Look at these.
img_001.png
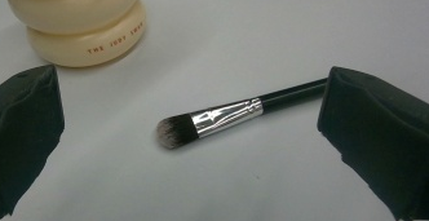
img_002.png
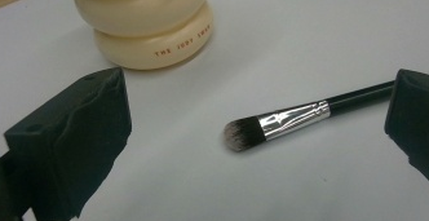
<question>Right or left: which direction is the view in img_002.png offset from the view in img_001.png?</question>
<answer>left</answer>
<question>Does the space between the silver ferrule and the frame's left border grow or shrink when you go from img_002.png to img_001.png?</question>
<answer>shrink</answer>
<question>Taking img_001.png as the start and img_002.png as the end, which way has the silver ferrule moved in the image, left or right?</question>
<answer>right</answer>
